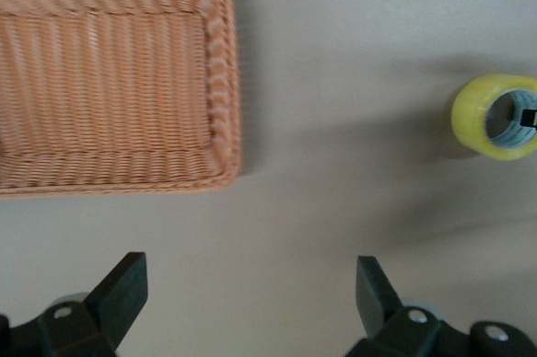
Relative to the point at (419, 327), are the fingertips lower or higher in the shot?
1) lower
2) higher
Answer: 2
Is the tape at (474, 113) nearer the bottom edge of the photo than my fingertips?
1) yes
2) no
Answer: 2
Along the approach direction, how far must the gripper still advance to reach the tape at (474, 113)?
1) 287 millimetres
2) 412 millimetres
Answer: 1
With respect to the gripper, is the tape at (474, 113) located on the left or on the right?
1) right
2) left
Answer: 1
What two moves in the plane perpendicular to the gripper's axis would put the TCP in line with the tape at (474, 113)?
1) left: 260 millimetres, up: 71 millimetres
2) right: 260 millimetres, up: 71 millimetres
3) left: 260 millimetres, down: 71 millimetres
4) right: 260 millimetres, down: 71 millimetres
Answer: 2
